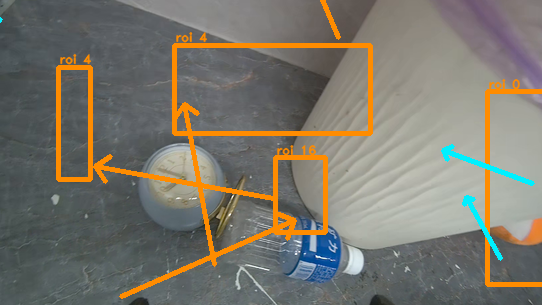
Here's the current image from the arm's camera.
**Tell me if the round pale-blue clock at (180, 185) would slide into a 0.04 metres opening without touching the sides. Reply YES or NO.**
NO

